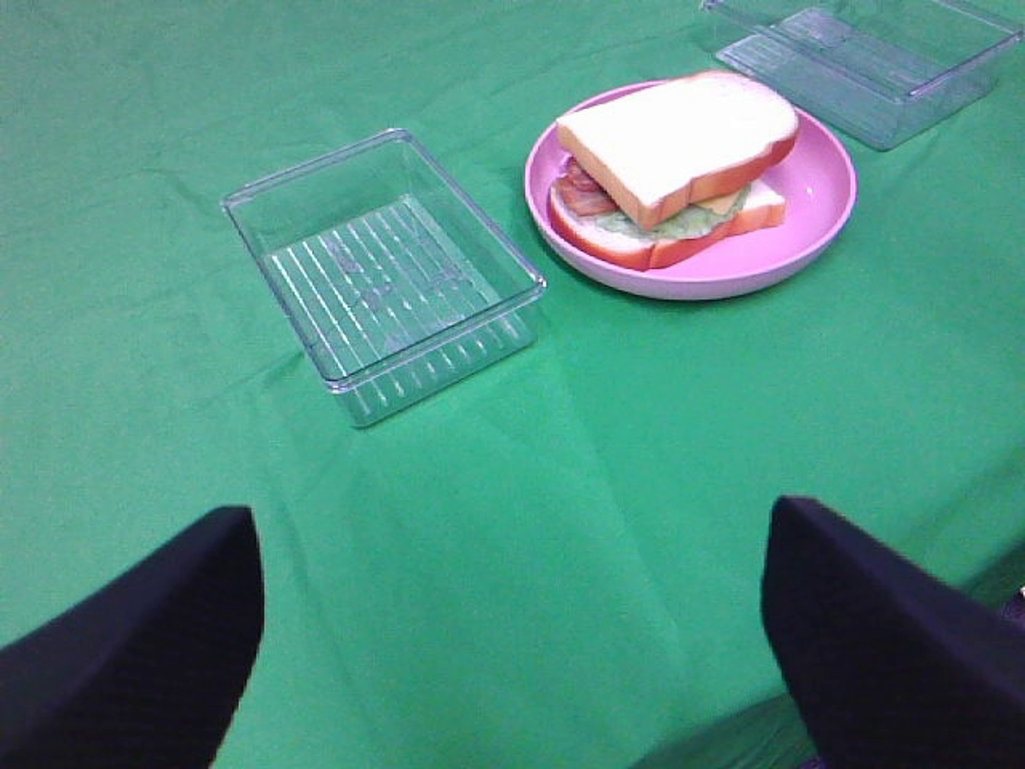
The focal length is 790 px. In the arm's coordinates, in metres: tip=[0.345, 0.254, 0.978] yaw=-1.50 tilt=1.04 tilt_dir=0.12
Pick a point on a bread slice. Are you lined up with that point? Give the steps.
Bread slice: at (678, 143)
Where the gripper would land, going straight down: below the picture
Offset right in the picture ~ 0.095 m
Offset up in the picture ~ 0.357 m
Picture right, in the arm's axes = (cos(yaw), sin(yaw)) = (cos(-1.50), sin(-1.50)) = (0.071, -0.997)
Picture up, in the arm's axes = (-sin(yaw), cos(yaw)) = (0.997, 0.071)
Move = offset right * picture right + offset up * picture up = 0.095 * (0.071, -0.997) + 0.357 * (0.997, 0.071) = (0.363, -0.069) m
New position = tip + move = (0.345, 0.254) + (0.363, -0.069) = (0.708, 0.185) m
Distance to move = sqrt(0.363**2 + (-0.069)**2) = 0.369 m
Lined up (within 0.02 m)? 0.369 >= 0.02, so no
